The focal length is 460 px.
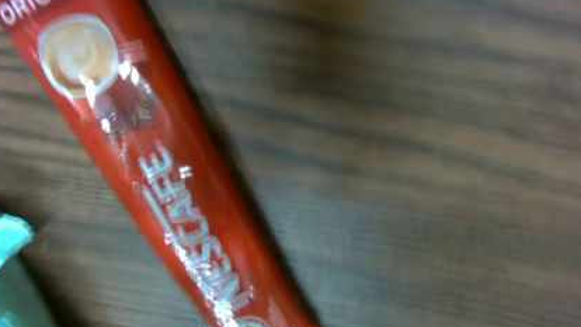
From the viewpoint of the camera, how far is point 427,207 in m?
0.12

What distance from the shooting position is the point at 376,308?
0.13 meters

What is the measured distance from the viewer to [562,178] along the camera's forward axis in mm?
115

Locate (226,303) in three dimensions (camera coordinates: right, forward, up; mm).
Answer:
(-17, 121, -38)

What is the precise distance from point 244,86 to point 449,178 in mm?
56

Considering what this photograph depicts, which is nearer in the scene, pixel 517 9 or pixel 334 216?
pixel 517 9

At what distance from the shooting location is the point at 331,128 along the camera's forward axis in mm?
113

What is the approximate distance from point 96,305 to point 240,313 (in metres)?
0.05

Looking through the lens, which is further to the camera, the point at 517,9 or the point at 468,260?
the point at 468,260

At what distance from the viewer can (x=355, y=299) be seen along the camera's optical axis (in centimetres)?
13.2

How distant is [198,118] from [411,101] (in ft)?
0.17

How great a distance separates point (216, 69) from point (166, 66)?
0.01 m

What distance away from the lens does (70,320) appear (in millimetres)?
139

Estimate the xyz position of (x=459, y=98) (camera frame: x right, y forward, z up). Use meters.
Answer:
(0.039, 0.109, 0.015)

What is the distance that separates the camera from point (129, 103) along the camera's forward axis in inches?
4.07

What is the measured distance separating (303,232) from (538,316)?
0.07 m

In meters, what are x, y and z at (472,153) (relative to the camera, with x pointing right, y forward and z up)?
(0.044, 0.114, 0.002)

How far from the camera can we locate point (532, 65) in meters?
0.10

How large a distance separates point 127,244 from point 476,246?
0.319ft

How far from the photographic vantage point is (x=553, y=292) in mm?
128
